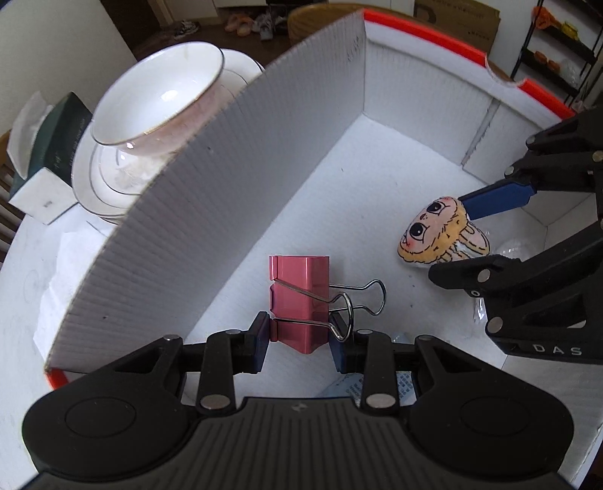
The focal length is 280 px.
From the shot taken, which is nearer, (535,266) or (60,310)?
(535,266)

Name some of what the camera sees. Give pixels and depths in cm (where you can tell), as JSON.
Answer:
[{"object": "white napkin", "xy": [68, 271], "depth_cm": 22.0}, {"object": "tissue box", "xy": [45, 158]}, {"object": "blue-printed packet", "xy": [405, 384]}, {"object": "pink binder clip", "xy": [299, 297], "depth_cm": 14.0}]

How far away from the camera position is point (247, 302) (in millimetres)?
189

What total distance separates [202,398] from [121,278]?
77 mm

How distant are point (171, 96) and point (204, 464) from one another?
24.6 cm

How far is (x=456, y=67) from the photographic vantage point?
12.8 centimetres

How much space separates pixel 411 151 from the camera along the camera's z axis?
21.3 centimetres

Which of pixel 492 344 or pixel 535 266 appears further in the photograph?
pixel 492 344

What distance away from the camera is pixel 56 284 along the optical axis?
0.216 metres

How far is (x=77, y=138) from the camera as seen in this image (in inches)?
9.65

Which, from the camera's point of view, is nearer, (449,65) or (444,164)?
(449,65)

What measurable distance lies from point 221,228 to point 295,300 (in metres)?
0.058

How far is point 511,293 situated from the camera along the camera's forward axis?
0.088m

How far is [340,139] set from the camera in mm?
222

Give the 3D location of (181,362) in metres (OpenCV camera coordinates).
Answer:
(-0.040, 0.038, 0.086)

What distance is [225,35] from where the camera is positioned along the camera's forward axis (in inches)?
65.09

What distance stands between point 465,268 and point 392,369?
0.249 ft

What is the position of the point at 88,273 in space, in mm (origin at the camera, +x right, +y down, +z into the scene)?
(-85, 9, 92)
